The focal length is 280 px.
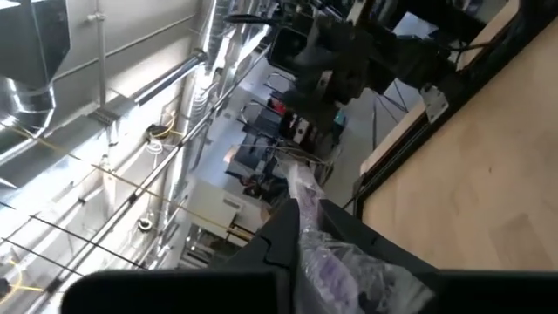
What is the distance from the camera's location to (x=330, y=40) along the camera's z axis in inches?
9.96

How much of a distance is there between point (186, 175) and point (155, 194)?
616 millimetres

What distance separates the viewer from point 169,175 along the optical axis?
5.075 metres

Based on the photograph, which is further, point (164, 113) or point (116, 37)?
point (164, 113)

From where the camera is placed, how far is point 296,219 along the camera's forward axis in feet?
0.286

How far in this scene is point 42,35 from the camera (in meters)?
1.772

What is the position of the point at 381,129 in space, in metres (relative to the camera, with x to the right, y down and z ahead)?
(1.156, -0.348, 3.254)

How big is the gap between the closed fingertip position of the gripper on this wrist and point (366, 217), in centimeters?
63.4

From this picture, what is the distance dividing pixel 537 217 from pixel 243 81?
5236 millimetres

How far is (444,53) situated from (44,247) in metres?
4.598

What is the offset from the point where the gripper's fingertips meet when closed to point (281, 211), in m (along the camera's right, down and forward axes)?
(-0.010, -0.002, -0.017)

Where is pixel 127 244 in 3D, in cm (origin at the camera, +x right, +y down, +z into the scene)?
(-268.2, 148.3, 489.4)

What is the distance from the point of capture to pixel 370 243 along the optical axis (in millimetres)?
70

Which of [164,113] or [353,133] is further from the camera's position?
[164,113]

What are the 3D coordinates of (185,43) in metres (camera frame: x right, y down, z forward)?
(-1.478, -1.794, 4.323)

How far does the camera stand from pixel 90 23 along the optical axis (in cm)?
260.7

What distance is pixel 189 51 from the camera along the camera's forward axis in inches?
176.82

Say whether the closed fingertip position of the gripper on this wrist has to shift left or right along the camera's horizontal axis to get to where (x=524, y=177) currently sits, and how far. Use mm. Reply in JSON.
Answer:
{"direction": "right", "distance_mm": 294}

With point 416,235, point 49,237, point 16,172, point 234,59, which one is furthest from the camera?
point 234,59

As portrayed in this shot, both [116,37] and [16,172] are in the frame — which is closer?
[16,172]

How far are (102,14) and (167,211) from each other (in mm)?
3470

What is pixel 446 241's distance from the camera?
0.416m

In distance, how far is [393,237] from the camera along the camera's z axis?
0.547 m

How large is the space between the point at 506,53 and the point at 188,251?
5312 millimetres

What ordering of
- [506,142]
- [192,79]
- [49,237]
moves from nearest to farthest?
[506,142] → [49,237] → [192,79]

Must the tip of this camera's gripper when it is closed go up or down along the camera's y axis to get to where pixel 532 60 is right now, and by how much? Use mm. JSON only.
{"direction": "up", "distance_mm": 172}

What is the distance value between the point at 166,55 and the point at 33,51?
7.726 feet
